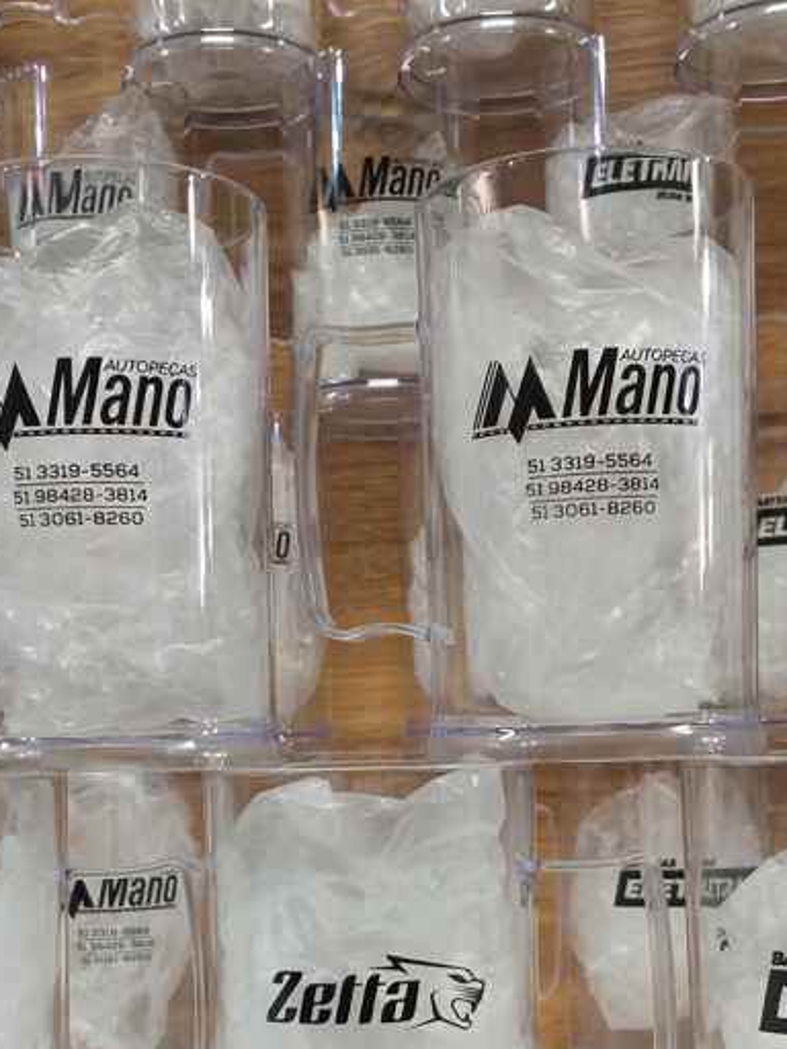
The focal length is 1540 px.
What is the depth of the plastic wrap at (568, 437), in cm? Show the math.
Edges: (545, 211), (545, 726)
Real span ≈ 13.6 cm
Span in the image = 726 - 211 = 515 px
Depth = focal length × real span / span in the image = 1540 × 13.6 / 515 = 40.7 cm
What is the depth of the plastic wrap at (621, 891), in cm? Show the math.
Edges: (713, 782), (597, 1014)
Real span ≈ 11.7 cm
Span in the image = √((713 - 597)² + (1014 - 782)²) = 259 px
Depth = focal length × real span / span in the image = 1540 × 11.7 / 259 = 69.6 cm
